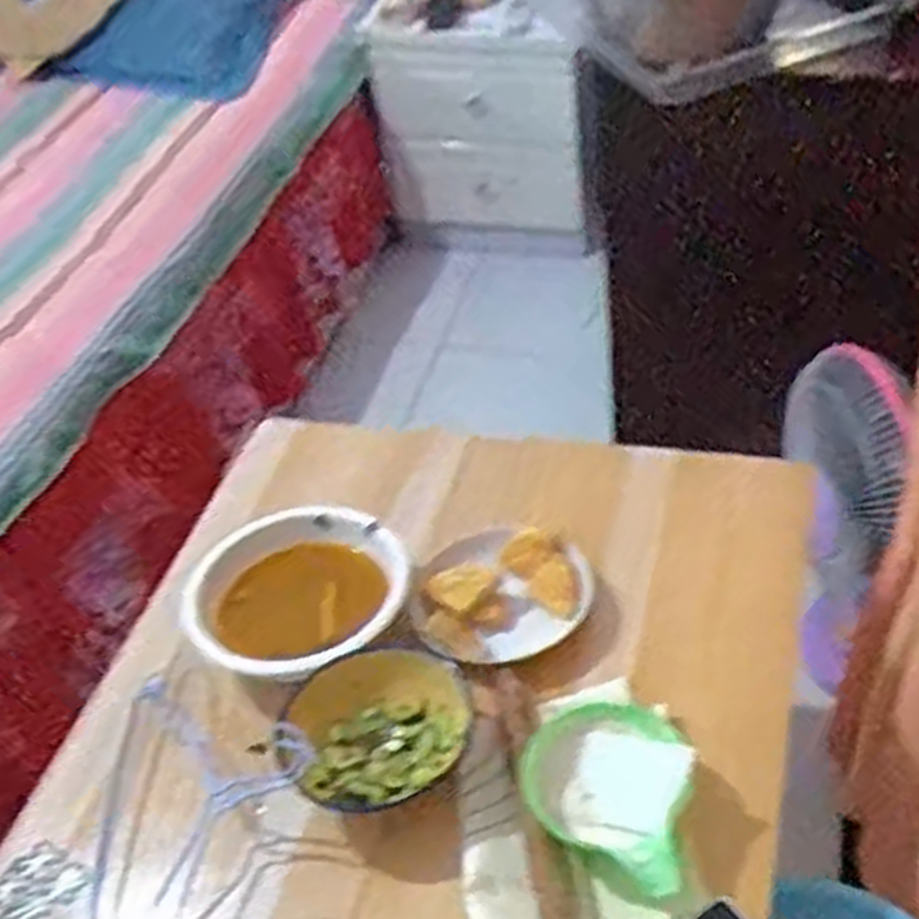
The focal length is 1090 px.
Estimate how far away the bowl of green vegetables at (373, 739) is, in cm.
98.7
